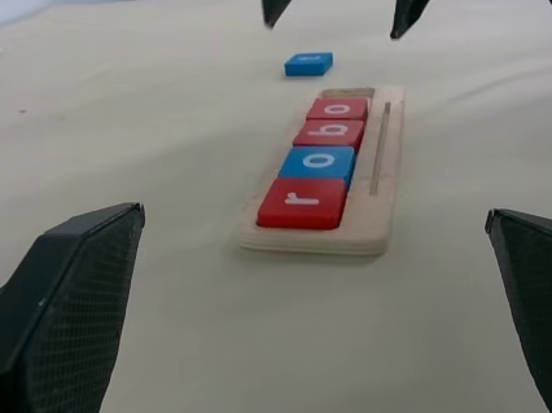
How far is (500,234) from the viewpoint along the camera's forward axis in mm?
99

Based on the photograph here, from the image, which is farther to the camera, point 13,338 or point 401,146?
point 401,146

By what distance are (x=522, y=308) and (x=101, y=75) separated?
0.42 meters

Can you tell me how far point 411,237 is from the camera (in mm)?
191

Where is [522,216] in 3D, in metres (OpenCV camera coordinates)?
(0.045, 0.002, 0.092)

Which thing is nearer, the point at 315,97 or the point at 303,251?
the point at 303,251

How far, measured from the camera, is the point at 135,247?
9.9 cm

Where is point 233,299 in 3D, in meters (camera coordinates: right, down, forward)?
(-0.014, 0.032, 0.174)

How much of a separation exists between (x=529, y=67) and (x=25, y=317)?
1.128 feet

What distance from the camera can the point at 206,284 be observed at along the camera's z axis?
18.2 cm

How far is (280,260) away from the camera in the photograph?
18.9 centimetres

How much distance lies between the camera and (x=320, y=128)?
0.26m

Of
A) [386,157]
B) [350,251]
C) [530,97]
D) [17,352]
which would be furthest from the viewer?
[530,97]

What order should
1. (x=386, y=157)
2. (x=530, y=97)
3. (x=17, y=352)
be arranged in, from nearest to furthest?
1. (x=17, y=352)
2. (x=386, y=157)
3. (x=530, y=97)

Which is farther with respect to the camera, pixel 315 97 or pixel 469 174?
pixel 315 97

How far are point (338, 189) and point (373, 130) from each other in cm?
6.8

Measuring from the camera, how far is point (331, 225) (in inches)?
7.52

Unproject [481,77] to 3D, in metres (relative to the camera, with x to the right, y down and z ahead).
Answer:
(0.131, -0.083, 0.319)

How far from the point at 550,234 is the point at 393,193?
127mm

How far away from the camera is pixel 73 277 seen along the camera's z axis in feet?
0.22

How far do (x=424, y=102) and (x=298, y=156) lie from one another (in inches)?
4.06

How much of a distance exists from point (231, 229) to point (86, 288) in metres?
0.14

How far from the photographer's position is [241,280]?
182mm
